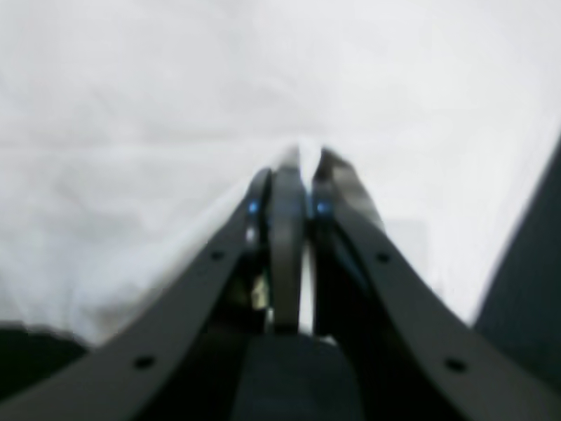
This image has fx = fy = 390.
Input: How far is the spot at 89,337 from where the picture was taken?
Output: Around 22.2 cm
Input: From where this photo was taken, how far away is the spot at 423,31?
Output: Around 17.1 cm
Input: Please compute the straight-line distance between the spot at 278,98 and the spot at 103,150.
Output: Around 9.4 cm
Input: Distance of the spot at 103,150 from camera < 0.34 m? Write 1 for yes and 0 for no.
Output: 1
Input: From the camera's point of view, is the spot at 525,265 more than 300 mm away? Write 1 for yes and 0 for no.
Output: 0
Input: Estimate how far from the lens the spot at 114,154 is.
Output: Around 20.3 cm
